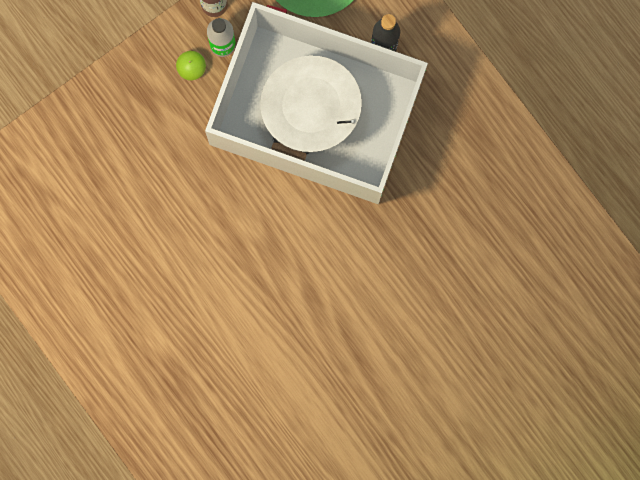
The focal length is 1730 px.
**What's the camera depth reading for the bottle at (386,33) in m? Return JSON.**
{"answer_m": 3.72}

**What's the camera's distance to the plate at (310,103) in m? Return JSON.**
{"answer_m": 3.78}

**The bottle at (386,33) and the surface at (331,85): distance in m? Return JSON.**
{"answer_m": 0.18}

